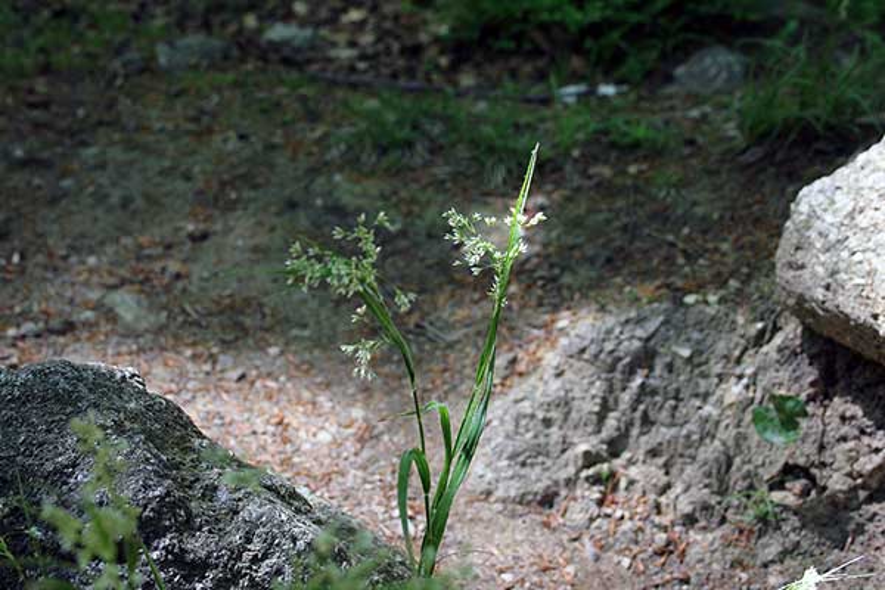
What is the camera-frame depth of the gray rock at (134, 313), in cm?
310.4
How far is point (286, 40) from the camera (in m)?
4.48
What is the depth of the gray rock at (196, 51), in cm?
434.0
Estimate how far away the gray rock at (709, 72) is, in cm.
398.2
